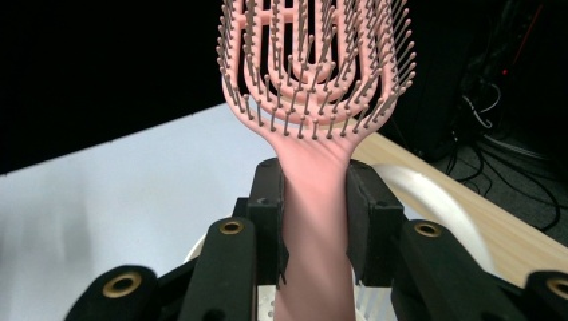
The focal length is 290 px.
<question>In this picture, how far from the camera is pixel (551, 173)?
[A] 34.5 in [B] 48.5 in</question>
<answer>B</answer>
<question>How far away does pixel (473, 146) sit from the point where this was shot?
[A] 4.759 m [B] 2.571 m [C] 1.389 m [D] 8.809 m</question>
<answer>C</answer>
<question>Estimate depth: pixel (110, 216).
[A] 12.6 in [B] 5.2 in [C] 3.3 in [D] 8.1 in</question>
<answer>A</answer>
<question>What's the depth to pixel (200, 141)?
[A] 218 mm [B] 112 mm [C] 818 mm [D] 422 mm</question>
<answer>D</answer>
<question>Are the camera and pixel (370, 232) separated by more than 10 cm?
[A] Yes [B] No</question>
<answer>B</answer>
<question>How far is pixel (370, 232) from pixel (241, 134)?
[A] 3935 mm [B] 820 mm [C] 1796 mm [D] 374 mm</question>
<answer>D</answer>
